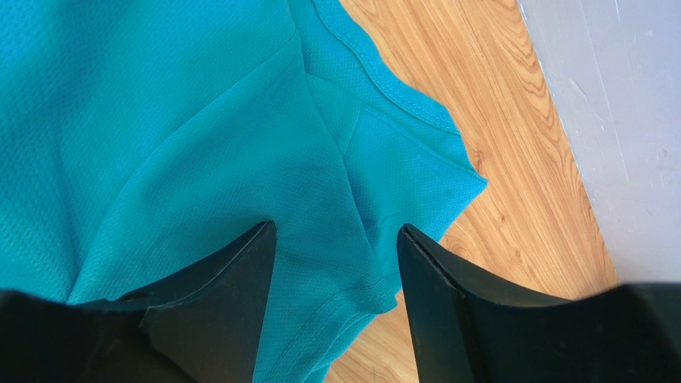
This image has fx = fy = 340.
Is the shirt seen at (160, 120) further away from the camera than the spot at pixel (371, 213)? no
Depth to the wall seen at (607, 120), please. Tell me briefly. Looks like 0.25m.
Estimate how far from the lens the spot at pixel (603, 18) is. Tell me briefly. 0.20m or so.
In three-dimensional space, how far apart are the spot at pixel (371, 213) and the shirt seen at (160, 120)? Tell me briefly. Just about 0.11m.
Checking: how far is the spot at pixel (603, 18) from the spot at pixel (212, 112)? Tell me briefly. Approximately 0.23m.
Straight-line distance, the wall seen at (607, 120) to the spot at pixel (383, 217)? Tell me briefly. ~0.20m
